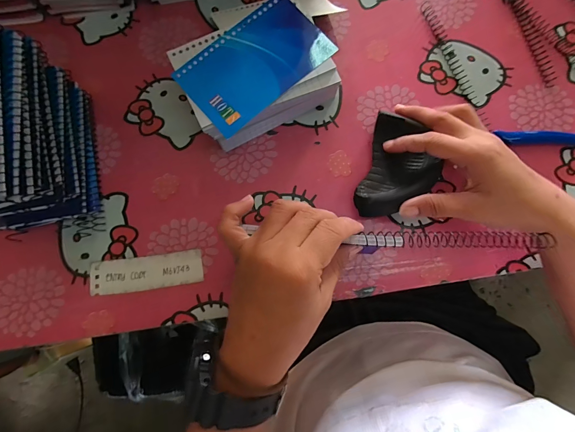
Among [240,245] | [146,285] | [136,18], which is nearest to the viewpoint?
[240,245]

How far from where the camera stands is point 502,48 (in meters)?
0.330

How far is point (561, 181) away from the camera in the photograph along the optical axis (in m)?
0.309

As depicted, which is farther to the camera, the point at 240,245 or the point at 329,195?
the point at 329,195

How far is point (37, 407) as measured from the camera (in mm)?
1056

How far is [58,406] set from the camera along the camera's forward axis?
1.059 meters

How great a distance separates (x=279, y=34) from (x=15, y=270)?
0.336 metres

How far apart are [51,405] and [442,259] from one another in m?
1.349

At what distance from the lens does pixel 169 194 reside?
0.307 metres

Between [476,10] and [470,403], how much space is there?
0.396 meters

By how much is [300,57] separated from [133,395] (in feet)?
2.826

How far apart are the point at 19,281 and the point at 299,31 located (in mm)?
353

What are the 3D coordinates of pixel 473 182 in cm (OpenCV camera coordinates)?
(14.9, -2.8, 24.5)

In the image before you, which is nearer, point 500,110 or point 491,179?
point 491,179

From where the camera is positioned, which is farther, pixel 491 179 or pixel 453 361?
pixel 453 361

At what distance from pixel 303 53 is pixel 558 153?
281mm

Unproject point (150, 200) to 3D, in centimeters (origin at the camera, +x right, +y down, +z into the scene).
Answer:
(-13.7, -1.6, 30.5)

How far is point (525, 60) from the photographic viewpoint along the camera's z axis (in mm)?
326

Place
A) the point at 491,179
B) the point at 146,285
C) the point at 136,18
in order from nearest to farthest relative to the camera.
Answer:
the point at 491,179 < the point at 146,285 < the point at 136,18

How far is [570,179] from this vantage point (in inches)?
12.16

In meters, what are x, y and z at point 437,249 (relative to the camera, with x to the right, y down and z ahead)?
(0.144, 0.032, 0.299)

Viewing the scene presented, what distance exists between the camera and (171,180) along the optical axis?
311 millimetres

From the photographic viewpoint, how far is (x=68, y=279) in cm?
29.6
